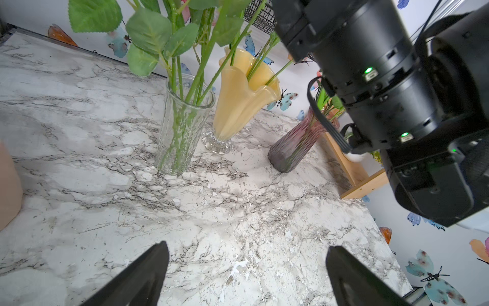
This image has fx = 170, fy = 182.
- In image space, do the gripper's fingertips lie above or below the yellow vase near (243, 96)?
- In the shot, the gripper's fingertips are below the yellow vase near (243, 96).
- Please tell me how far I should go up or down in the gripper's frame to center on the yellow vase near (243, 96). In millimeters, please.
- The gripper should go 36mm up.
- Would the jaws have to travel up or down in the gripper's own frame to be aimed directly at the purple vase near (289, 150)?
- You'd move down.
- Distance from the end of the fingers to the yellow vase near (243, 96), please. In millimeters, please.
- I estimate 278mm.
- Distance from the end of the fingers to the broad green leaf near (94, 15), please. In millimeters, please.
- I estimate 240mm.
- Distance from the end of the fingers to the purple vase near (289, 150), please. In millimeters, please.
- I estimate 422mm.
